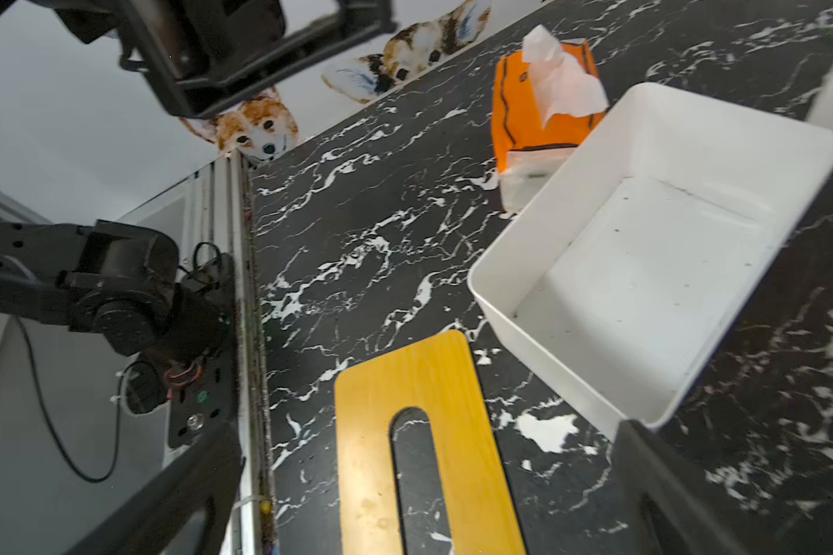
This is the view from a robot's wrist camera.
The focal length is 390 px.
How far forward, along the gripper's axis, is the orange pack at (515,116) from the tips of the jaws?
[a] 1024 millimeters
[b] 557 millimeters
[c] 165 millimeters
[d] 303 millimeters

d

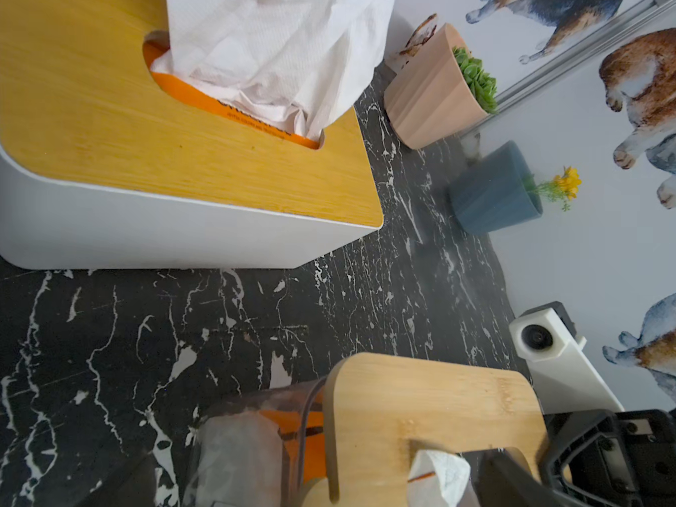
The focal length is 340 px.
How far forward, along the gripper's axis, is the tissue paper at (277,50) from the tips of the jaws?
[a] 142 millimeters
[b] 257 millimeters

a

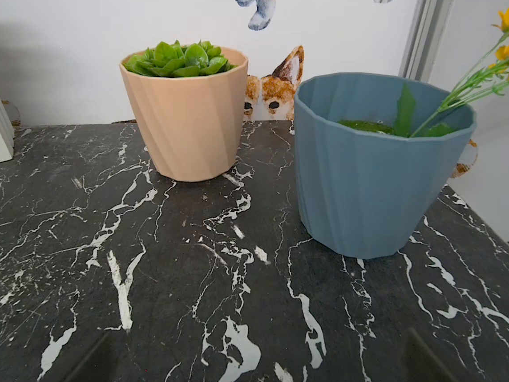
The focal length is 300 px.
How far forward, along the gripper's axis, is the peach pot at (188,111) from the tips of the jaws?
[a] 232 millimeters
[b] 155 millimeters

a

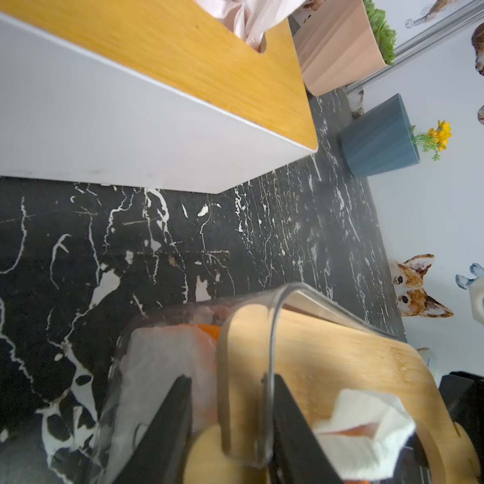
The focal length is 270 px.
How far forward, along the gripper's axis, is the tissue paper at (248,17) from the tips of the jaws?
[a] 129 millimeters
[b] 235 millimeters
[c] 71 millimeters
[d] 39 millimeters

a

